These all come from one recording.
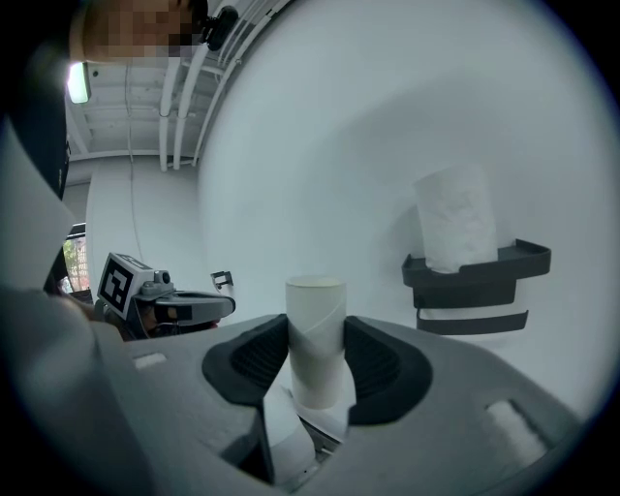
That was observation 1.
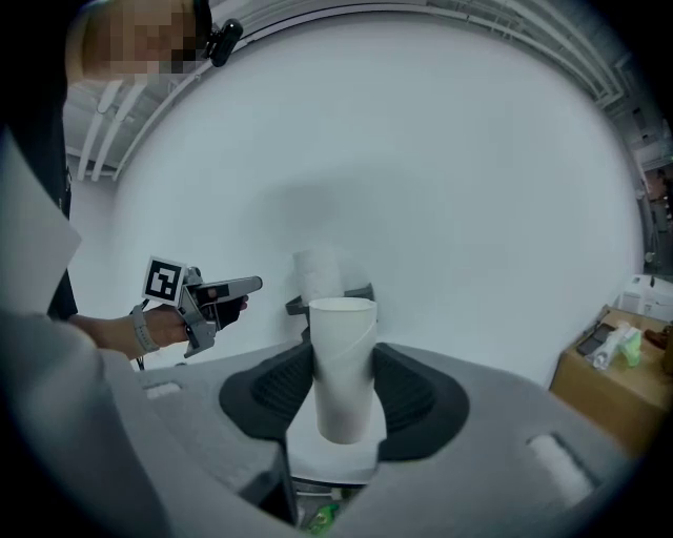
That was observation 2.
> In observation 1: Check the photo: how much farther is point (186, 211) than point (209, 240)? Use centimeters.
~39.0 centimetres
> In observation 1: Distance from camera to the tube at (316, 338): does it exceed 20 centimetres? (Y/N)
N
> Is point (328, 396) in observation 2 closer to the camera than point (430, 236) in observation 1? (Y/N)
Y
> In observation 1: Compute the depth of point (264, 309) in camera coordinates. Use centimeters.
~57.5 centimetres
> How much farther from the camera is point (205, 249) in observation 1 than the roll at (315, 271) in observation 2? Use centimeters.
114.6 centimetres
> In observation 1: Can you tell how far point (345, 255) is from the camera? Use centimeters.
~28.7 centimetres
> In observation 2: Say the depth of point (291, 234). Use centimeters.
~37.0 centimetres
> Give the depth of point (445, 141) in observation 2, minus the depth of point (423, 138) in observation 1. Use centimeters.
12.5 centimetres
